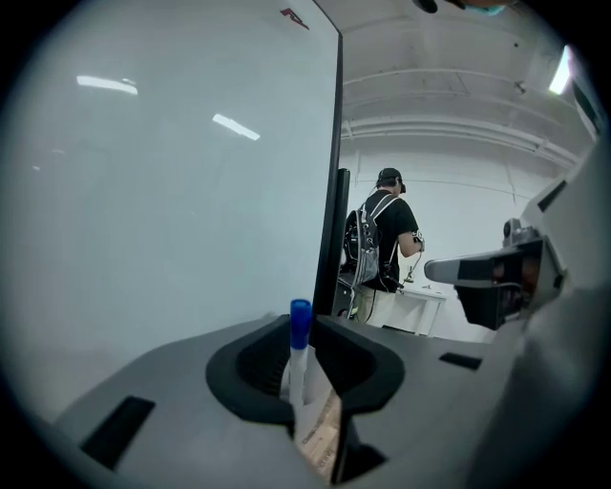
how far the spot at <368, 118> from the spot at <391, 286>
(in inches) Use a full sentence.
A string stretched from the spot at <368, 118> to the spot at <391, 286> would measure 88.5 inches.

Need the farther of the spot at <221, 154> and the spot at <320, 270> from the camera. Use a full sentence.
Of the spot at <221, 154> and the spot at <320, 270>, the one sitting further away is the spot at <320, 270>.

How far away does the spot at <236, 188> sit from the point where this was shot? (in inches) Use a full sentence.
The camera sees the spot at <236, 188> at a depth of 3.6 inches.

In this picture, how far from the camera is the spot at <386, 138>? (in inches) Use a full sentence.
Measured from the camera, the spot at <386, 138> is 79.0 inches away.

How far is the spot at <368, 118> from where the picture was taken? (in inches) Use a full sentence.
The distance between the lens and the spot at <368, 118> is 62.5 inches.

